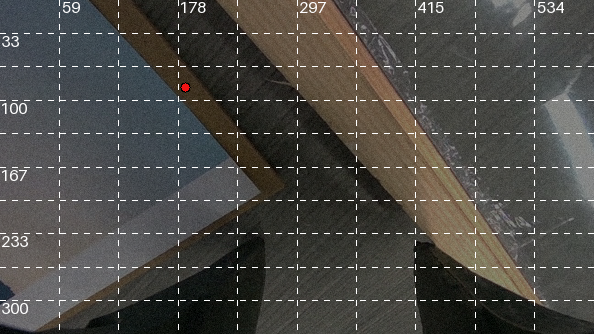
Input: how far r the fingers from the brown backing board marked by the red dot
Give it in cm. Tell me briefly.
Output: approx 7.6 cm
